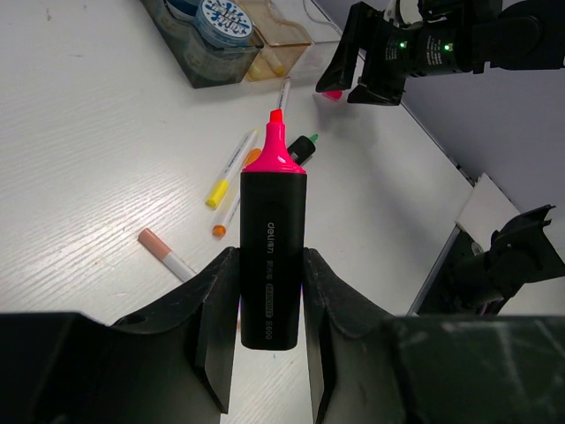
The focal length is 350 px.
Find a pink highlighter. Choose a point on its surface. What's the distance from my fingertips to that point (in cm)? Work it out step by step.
Where the fingertips would meet: pixel (271, 255), depth ~ 14.9 cm
Pink highlighter: pixel (274, 181), depth ~ 14.0 cm
Ahead = object depth - fingertip depth = 14.0 - 14.9 = -0.9 cm
Right of the fingertips ~ 0.2 cm
Down from the fingertips ~ -3.1 cm
Distance = sqrt(ahead**2 + right**2 + down**2) = sqrt((-0.9)**2 + 0.2**2 + (-3.1)**2) = 3.2 cm
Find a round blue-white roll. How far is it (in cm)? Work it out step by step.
Position in the image: (222, 22)
Edges: (194, 23), (252, 23)
Size in pixels = 252 - 194 = 58 px
Actual size ~ 6.6 cm
Depth = focal length * actual size / size in pixels = 350 * 6.6 / 58 = 39.8 cm
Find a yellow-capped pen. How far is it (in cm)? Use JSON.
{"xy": [232, 168], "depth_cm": 37.9}
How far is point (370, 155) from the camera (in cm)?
52.6
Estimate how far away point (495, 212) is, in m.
0.628
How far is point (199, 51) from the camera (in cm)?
38.7
